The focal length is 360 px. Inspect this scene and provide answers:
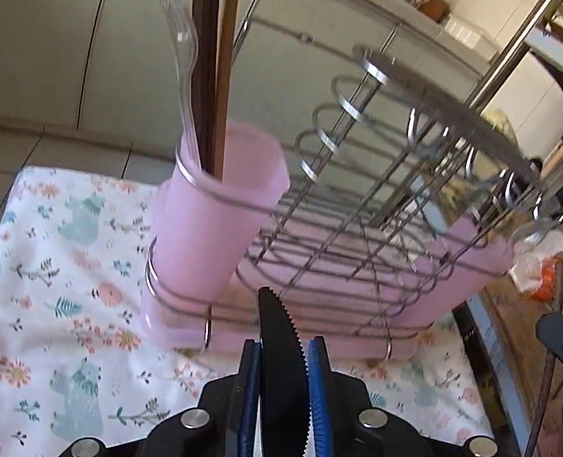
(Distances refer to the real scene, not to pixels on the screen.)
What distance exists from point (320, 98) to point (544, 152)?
69.1cm

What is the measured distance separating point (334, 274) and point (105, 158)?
996mm

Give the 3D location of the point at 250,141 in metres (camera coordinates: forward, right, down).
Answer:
(0.209, -0.018, -0.052)

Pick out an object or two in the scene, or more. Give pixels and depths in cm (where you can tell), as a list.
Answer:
- black serrated plastic knife (280,340): 11.8 cm
- chopstick (545,387): 18.1 cm
- floral cloth (47,340): 22.2 cm
- wire dish rack (377,222)

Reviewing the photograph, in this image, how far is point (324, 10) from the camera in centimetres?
86.3

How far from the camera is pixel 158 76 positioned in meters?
0.944

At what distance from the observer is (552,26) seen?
44.0 centimetres

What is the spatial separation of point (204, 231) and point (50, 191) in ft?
0.730

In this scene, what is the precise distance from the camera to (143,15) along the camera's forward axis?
80.0 cm

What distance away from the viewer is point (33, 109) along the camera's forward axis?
921 mm

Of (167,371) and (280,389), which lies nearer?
(280,389)

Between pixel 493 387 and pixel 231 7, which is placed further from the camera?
pixel 493 387

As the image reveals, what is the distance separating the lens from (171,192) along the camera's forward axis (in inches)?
7.64

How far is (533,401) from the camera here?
0.366m

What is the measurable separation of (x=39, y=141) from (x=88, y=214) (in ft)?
3.162

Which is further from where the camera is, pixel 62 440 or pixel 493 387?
pixel 493 387

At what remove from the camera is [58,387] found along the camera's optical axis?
0.204 m

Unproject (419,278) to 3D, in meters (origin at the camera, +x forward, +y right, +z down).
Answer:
(0.291, 0.117, 0.042)
